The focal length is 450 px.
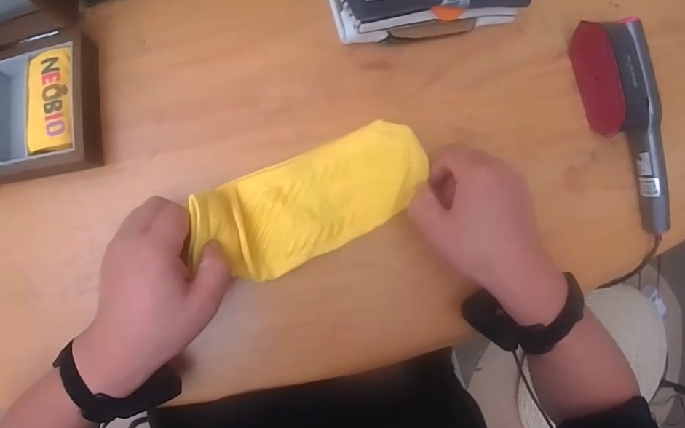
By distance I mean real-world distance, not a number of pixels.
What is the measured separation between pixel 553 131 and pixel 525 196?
142mm

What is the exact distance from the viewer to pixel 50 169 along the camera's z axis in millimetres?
322

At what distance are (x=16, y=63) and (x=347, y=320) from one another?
0.39 m

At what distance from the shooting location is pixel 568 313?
1.060 feet

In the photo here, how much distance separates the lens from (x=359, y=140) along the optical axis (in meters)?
0.38

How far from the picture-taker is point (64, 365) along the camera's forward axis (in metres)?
0.28

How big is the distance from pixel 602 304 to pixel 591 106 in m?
1.00

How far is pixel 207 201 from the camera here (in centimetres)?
33.0

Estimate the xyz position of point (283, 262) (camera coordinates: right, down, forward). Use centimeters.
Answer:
(-4.9, 4.1, 37.4)

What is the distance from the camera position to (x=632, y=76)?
0.37m

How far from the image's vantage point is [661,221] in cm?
42.7

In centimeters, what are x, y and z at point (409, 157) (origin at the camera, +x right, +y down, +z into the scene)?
(5.8, -4.8, 37.7)

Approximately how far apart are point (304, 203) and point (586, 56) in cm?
33.6

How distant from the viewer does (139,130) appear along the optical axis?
0.37 metres

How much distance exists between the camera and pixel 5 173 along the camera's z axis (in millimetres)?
317

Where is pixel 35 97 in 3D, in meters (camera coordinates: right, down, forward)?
(-0.270, -0.093, 0.315)
